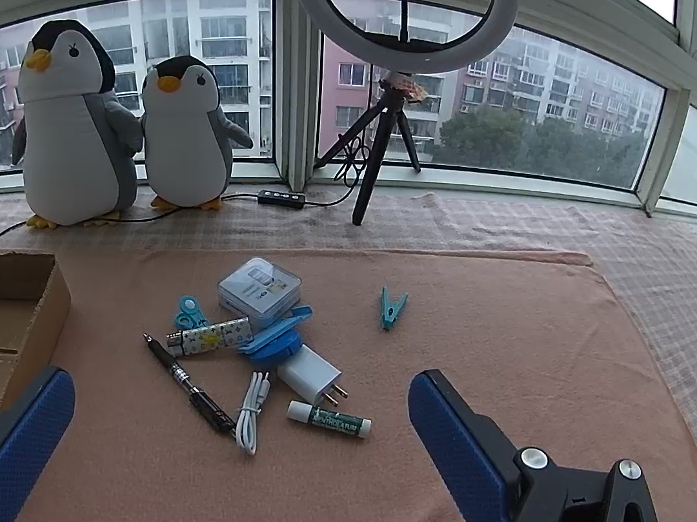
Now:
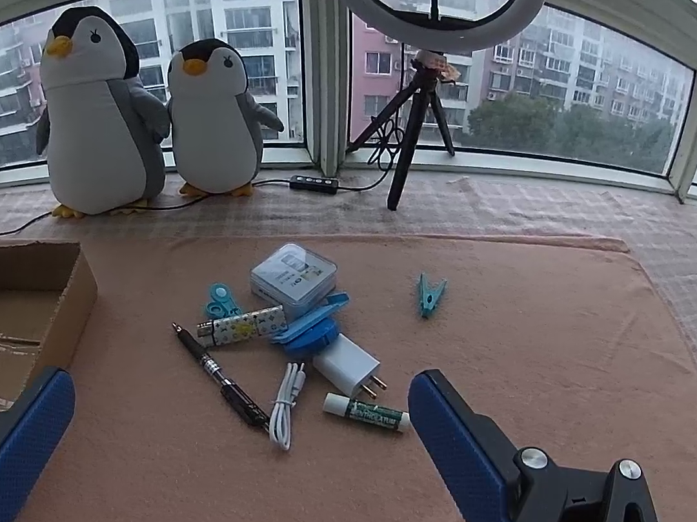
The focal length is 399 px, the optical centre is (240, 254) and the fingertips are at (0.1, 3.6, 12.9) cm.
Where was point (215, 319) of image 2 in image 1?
[184, 330]
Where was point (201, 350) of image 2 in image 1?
[170, 359]
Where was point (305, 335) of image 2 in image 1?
[270, 346]
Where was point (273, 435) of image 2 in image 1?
[240, 440]
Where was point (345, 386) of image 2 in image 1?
[308, 395]
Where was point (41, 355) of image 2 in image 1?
[19, 363]
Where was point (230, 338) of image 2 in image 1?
[198, 348]
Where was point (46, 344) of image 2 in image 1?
[24, 353]
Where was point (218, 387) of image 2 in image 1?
[187, 395]
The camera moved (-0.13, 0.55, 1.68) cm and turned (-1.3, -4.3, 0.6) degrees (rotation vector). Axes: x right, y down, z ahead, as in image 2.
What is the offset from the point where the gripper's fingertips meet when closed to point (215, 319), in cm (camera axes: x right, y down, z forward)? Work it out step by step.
In image 1: (184, 330)
Lens distortion: small
Without the rotation = (184, 330) rotated by (1.3, 4.3, -0.6) degrees = (215, 321)
Parallax in y = 321 − 319 = 2 px, too small to triangulate
Depth by eye ≈ 38.6 cm
Right of the camera = (x − centre x) × depth ÷ focal length = (215 − 240) × 38.6 ÷ 399 = -2.4 cm
Down from the camera = (y − centre y) × depth ÷ focal length = (319 − 254) × 38.6 ÷ 399 = 6.3 cm
Offset = (right, down, depth) − fingertips = (-2.4, 6.3, 38.6) − (0.1, 3.6, 12.9) = (-2.5, 2.7, 25.7) cm
Between the fingers? no
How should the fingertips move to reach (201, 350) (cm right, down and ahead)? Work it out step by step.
In image 1: (170, 359)
Lens distortion: small
Without the rotation = (170, 359) rotated by (1.3, 4.3, -0.6) degrees = (202, 349)
Parallax in x = 202 − 201 = 1 px, too small to triangulate
Depth by eye ≈ 35.0 cm
Right of the camera ≈ -3.5 cm
Down from the camera ≈ 8.6 cm
Offset = (right, down, depth) − fingertips = (-3.5, 8.6, 35.0) − (0.1, 3.6, 12.9) = (-3.6, 5.0, 22.1) cm
Between the fingers? no
